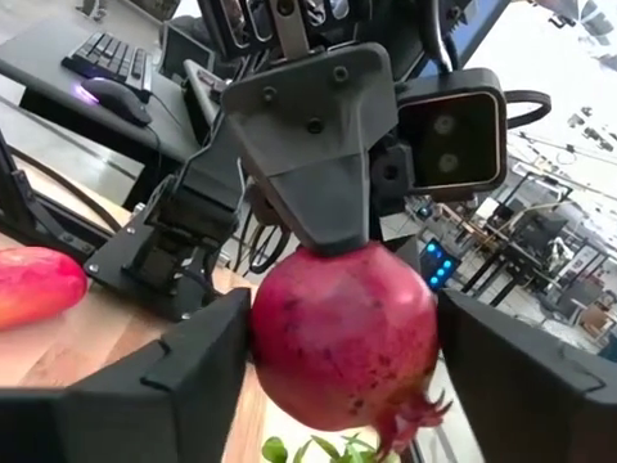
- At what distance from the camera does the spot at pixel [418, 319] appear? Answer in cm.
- 9.5 cm from the camera.
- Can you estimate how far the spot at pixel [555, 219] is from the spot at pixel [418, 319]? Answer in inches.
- It's about 214.1 in.
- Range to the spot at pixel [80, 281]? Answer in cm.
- 37.1 cm from the camera.
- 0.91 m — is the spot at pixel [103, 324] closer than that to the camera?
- yes
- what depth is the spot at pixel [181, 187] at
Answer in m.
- Its depth is about 0.407 m.
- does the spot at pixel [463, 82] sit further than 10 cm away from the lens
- yes
